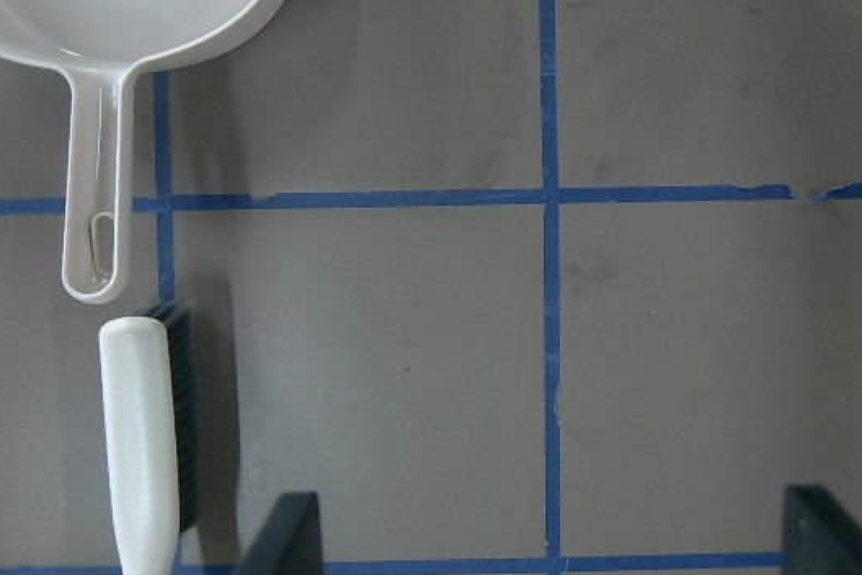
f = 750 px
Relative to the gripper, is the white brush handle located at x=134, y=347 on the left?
yes

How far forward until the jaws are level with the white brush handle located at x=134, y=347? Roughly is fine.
27 centimetres

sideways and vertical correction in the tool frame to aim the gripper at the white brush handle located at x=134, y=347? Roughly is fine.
22 centimetres left / 3 centimetres down

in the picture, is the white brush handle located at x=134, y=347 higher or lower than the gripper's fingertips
higher

